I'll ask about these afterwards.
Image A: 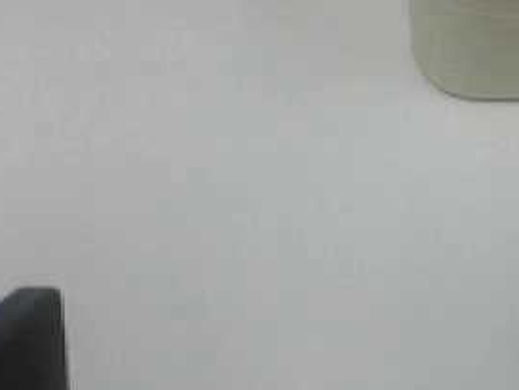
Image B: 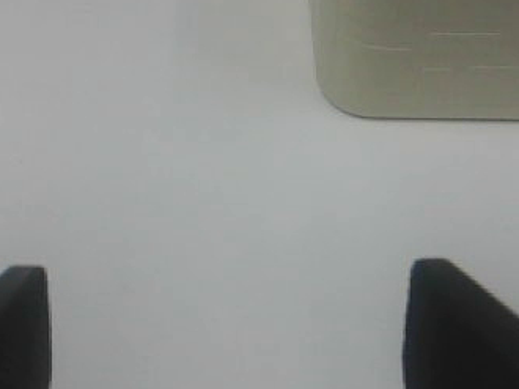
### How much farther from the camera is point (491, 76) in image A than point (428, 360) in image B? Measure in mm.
318 millimetres

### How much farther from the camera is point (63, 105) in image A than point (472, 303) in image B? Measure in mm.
362 millimetres

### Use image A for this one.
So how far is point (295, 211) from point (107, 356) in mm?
100 millimetres

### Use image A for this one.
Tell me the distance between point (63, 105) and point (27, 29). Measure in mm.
58 millimetres

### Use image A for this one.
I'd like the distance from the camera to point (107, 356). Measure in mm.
391 millimetres

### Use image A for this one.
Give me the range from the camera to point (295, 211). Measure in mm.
424 millimetres

